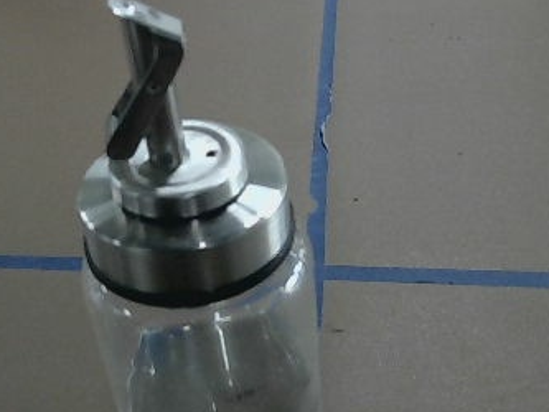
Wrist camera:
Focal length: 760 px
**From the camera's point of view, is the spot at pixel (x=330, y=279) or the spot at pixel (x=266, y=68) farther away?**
The spot at pixel (x=266, y=68), by depth.

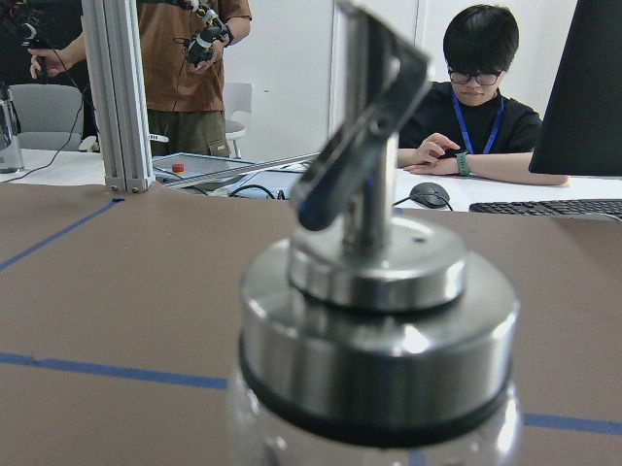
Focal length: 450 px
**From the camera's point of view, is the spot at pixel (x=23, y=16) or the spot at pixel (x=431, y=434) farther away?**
The spot at pixel (x=23, y=16), by depth.

